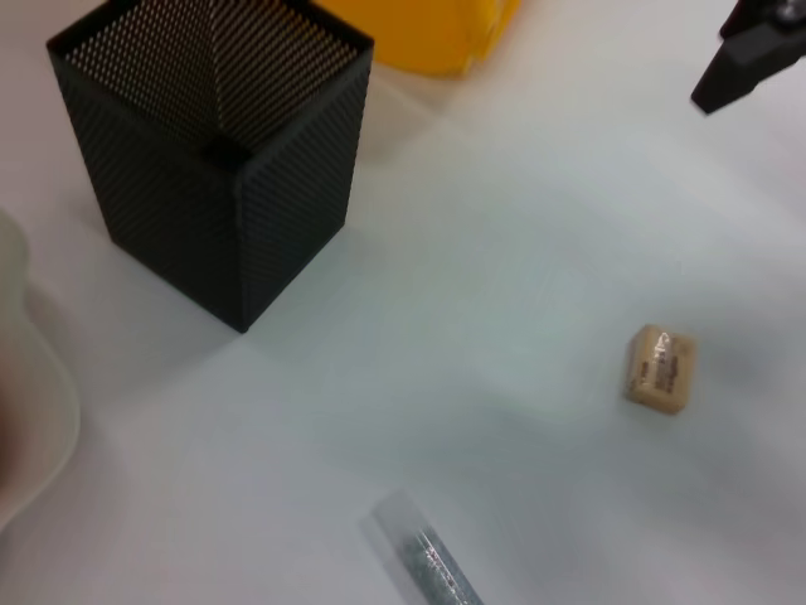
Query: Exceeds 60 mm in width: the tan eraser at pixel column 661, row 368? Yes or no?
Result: No
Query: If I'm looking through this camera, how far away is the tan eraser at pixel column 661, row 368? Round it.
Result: About 0.32 m
